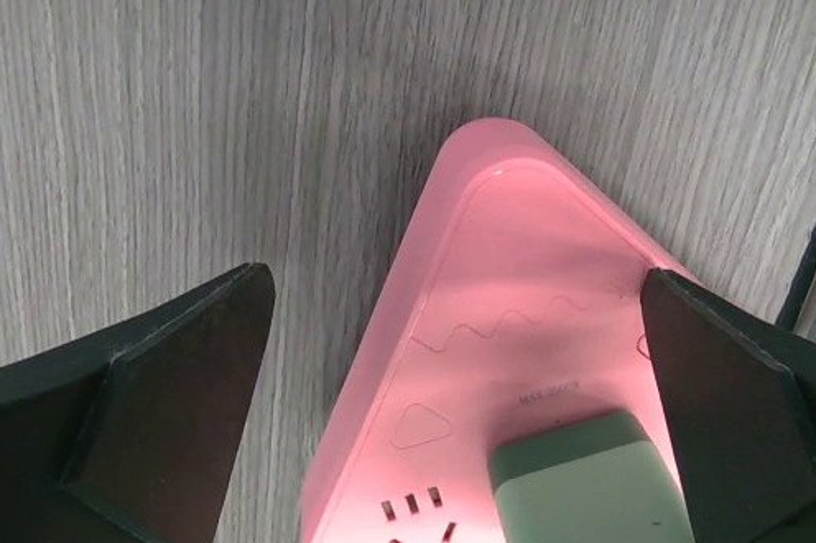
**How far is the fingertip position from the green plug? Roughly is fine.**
Looks like 0.06 meters.

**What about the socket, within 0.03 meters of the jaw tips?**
Yes

